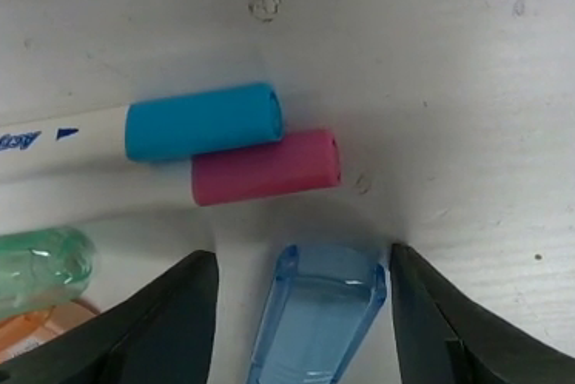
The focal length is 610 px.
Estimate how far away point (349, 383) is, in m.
0.180
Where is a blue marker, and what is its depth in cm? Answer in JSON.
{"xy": [173, 128], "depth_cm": 12.2}
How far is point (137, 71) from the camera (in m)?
0.123
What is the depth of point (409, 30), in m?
0.115
